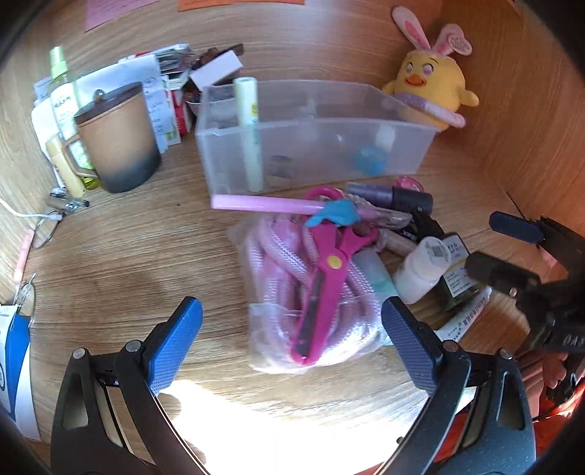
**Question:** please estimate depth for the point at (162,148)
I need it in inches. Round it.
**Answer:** 10 inches.

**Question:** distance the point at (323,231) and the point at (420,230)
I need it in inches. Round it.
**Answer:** 4 inches.

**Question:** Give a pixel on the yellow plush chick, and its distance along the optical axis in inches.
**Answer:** (435,84), 10 inches

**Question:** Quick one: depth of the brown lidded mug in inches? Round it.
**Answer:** 6 inches.

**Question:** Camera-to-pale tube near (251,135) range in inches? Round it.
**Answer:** 6 inches.

